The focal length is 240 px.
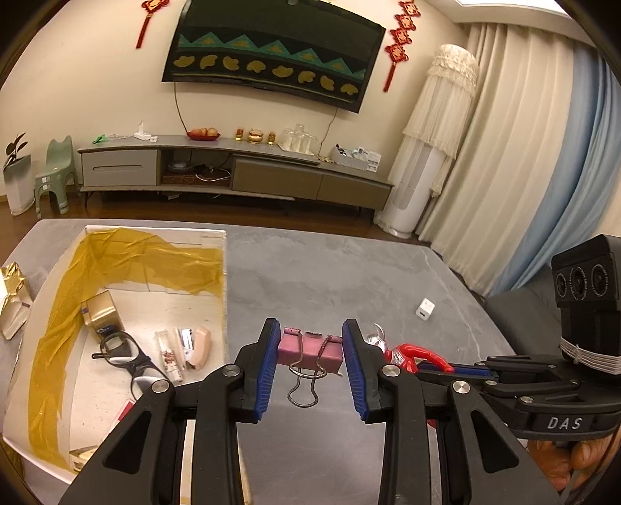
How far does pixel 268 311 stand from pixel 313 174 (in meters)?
1.284

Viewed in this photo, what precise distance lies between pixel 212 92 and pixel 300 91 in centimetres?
61.1

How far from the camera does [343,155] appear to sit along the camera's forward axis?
1.688 m

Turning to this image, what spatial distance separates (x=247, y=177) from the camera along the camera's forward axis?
1.367 meters

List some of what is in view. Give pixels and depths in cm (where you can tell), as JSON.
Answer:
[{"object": "stapler", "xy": [196, 346], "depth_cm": 26.0}, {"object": "white box", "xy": [223, 288]}, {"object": "pink binder clip", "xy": [309, 350], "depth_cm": 11.0}]

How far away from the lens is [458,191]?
1.618 metres

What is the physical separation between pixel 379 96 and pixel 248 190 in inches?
51.67

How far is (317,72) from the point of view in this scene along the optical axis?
1.241 meters

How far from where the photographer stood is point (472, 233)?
1539 millimetres

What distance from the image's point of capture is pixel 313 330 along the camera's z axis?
36.5 centimetres

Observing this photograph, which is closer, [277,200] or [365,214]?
[277,200]

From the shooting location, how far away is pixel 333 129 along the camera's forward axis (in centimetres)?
165.4

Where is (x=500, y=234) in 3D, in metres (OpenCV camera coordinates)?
(1.381, -0.209, 1.323)

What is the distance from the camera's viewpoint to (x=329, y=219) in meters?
1.803

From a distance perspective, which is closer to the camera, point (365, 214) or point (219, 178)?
point (219, 178)

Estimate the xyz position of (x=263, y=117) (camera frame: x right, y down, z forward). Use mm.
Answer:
(-335, -1043, 1454)

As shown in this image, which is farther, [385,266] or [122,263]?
[385,266]

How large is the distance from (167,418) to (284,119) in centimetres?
182.8
